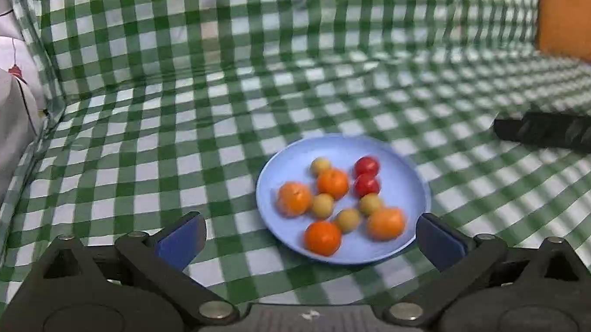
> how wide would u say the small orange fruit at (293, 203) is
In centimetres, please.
4 centimeters
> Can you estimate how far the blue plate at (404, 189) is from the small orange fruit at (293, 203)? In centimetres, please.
14 centimeters
